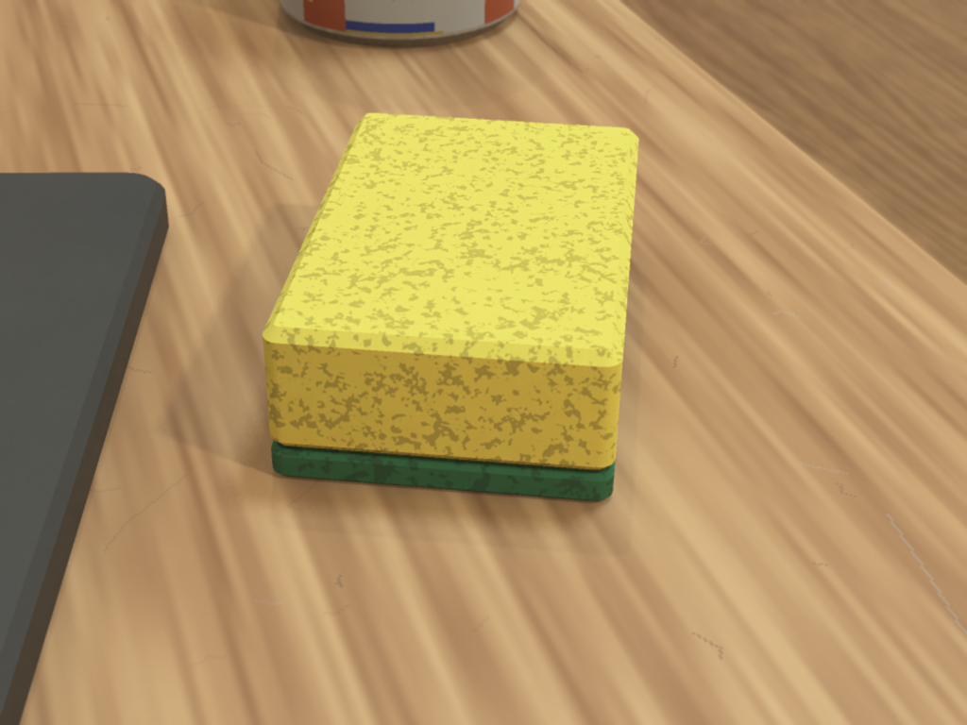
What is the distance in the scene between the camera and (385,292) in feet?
0.88

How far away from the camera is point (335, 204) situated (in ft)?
0.97

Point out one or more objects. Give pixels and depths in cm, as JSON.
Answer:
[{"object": "sponge", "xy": [459, 311], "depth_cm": 26.2}]

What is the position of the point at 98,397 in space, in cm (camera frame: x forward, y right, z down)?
(27.4, -6.8, 0.6)

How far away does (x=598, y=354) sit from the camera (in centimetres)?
25.2

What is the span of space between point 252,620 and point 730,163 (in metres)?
0.19

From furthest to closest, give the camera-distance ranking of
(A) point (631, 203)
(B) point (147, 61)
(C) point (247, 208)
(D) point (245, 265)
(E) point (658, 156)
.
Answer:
(B) point (147, 61), (E) point (658, 156), (C) point (247, 208), (D) point (245, 265), (A) point (631, 203)

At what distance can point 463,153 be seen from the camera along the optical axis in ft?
1.03

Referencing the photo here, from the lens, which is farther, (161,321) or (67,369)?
(161,321)

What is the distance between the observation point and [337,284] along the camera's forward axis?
10.58 inches

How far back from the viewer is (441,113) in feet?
1.33

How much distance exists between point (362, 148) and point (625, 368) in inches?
2.77

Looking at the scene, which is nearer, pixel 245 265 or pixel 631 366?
pixel 631 366

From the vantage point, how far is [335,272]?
0.893 ft

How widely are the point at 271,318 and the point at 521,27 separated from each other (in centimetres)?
22.4

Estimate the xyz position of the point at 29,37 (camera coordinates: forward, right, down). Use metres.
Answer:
(0.448, -0.131, -0.094)

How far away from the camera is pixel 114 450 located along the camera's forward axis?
0.912 ft
